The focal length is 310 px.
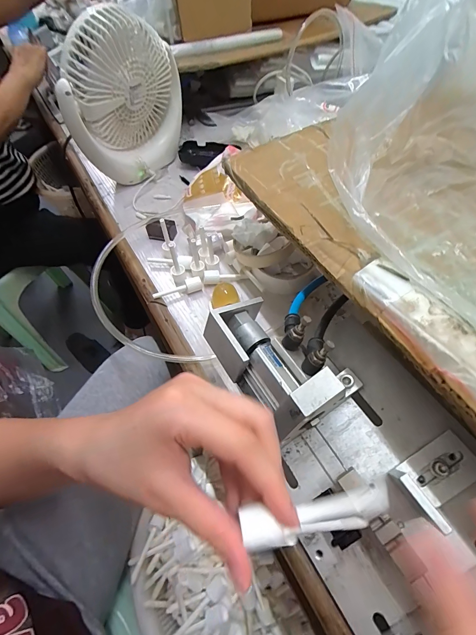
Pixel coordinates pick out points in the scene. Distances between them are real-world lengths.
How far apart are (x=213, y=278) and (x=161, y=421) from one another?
282mm

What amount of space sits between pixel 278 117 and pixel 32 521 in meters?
0.694

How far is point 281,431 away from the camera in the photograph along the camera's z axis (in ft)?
0.788

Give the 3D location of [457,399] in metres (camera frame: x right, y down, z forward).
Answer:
(0.133, 0.050, 0.185)

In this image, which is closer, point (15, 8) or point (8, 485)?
point (8, 485)

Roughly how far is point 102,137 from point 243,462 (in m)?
0.530

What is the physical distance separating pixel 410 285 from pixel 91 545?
430 mm

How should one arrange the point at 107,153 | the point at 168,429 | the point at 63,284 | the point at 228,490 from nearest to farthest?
the point at 168,429
the point at 228,490
the point at 107,153
the point at 63,284

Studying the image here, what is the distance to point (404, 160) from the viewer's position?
306 mm

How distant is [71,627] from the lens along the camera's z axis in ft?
1.059

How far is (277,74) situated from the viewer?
60.0 centimetres

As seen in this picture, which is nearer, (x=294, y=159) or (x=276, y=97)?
(x=294, y=159)

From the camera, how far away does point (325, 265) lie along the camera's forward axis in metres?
0.251

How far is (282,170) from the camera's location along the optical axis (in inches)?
12.89

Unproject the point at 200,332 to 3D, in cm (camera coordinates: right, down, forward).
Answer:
(-4.7, 1.9, 38.0)

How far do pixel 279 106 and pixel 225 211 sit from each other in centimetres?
26.6

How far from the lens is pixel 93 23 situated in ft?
1.258

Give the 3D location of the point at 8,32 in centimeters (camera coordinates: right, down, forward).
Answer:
(-66.1, -82.2, 89.0)

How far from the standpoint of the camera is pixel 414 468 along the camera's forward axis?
9.42 inches

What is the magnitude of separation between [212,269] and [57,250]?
615 millimetres

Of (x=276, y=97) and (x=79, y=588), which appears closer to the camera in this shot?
(x=79, y=588)

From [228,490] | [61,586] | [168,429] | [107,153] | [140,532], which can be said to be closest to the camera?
[168,429]

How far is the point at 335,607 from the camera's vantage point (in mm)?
230
